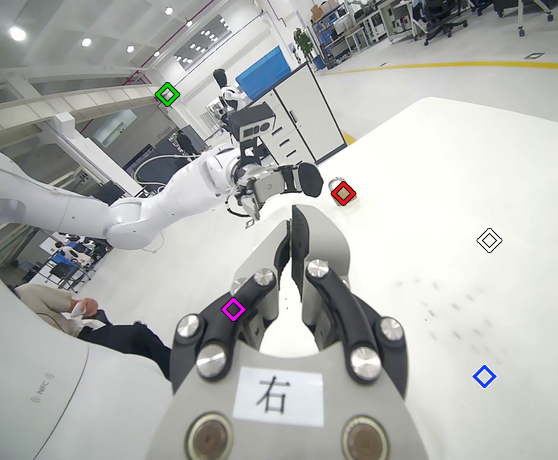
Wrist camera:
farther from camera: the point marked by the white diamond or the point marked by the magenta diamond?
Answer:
Looks like the point marked by the white diamond.
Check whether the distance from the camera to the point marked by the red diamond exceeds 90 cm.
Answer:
no
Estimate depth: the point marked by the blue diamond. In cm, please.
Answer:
I'd say 15.3 cm.
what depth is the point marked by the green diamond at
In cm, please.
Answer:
The depth is 525.9 cm.
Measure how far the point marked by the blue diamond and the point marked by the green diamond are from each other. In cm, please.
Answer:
About 670.1 cm, straight-line.
